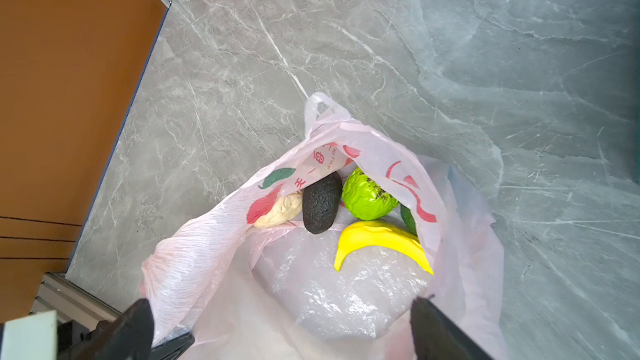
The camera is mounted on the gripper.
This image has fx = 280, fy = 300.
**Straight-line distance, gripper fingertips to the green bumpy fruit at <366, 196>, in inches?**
It's 10 in.

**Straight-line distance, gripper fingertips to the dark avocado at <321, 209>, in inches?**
It's 12 in.

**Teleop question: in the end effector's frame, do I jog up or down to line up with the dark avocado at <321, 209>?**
In the end effector's frame, the vertical direction toward the dark avocado at <321, 209> is down.

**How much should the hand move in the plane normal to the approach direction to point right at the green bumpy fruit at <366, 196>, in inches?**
It's 4 in right and 4 in down in the gripper's frame.

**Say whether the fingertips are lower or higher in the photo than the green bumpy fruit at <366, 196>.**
The fingertips are lower in the photo.

